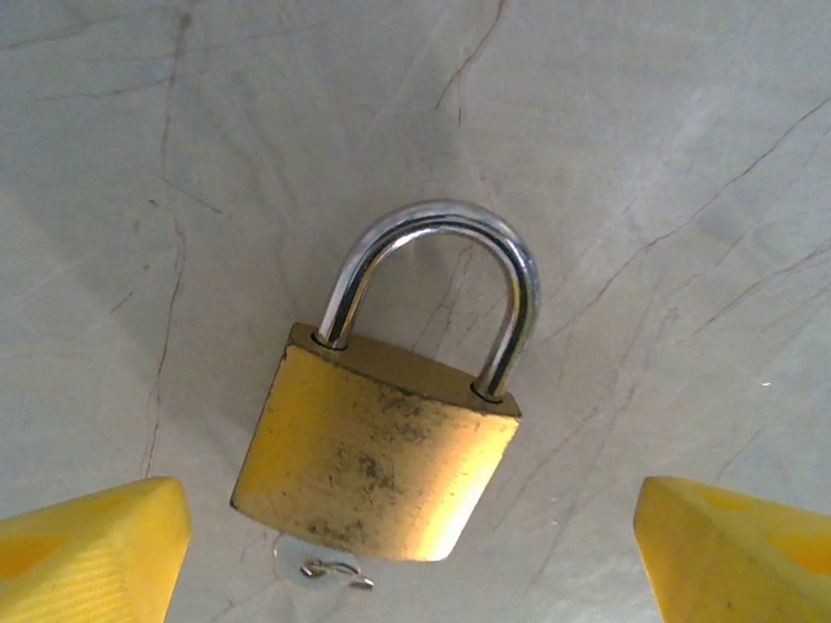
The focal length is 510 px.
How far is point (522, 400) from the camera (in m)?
0.113
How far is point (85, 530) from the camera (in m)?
0.071
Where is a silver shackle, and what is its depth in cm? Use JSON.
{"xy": [413, 221], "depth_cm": 9.2}
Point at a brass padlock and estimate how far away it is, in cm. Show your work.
Pixel: (379, 441)
Edge pixels: (342, 550), (466, 204)
Apparent span = √((466 - 342)² + (550 - 204)²) = 368 px
Physical span ≈ 7.0 cm
Distance = focal length × physical span / apparent span = 510 × 7.0 / 368 = 9.7 cm
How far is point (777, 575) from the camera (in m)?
0.061
